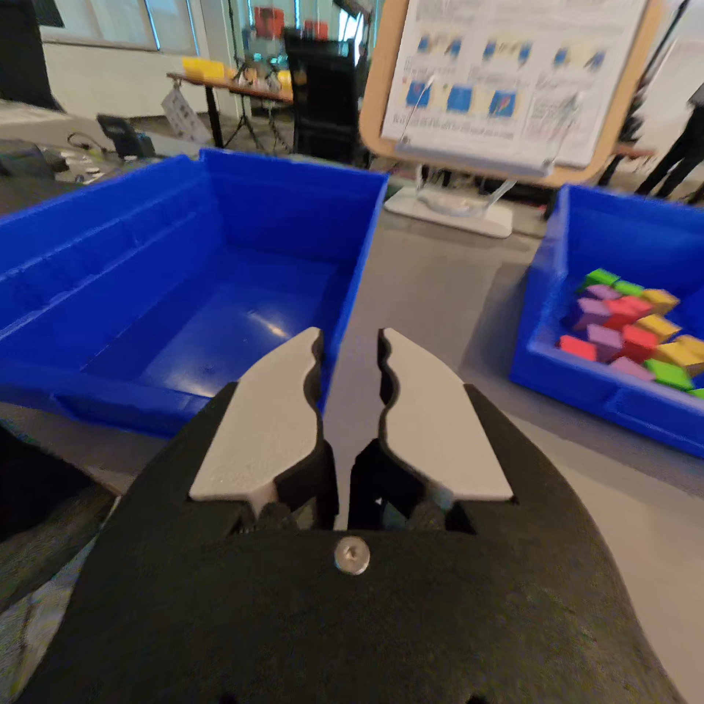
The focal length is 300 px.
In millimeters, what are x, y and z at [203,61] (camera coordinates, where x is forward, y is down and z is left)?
(2521, -2477, 1266)

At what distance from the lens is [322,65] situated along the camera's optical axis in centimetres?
166.6

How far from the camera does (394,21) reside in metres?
0.407

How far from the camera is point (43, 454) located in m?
0.665

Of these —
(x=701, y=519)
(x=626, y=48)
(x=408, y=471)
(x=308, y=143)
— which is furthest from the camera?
(x=308, y=143)

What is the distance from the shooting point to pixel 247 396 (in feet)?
0.290

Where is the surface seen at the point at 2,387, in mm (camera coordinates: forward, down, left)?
(143, 17, 170)

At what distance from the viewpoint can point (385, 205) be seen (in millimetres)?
538

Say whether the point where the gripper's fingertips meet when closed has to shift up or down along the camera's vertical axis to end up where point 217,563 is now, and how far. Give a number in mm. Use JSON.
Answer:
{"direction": "down", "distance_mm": 43}

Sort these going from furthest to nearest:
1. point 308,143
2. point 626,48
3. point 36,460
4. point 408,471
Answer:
point 308,143 → point 36,460 → point 626,48 → point 408,471

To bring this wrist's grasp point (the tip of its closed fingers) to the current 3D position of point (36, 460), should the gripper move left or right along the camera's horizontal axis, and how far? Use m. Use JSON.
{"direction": "left", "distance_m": 0.711}

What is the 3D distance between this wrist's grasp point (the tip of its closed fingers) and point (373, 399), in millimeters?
99

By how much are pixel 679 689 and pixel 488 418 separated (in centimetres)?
17.7

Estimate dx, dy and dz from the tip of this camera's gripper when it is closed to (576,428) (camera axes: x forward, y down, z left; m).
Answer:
(0.084, 0.067, -0.174)

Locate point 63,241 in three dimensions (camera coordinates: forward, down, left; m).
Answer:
(0.201, -0.075, 0.196)

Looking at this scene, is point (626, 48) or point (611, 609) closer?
point (611, 609)

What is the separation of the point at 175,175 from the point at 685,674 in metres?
0.482

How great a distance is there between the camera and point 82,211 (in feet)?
0.690

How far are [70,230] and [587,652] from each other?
307 mm

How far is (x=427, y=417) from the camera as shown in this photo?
0.269 feet

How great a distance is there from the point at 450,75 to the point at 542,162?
17.5 centimetres

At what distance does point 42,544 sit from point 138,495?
1.065 metres

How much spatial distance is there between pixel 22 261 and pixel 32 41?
7.197 feet

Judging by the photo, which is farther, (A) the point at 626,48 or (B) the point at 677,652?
(A) the point at 626,48

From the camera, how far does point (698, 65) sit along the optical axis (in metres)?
4.030

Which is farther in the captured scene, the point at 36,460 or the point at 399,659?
the point at 36,460

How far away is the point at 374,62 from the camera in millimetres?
422
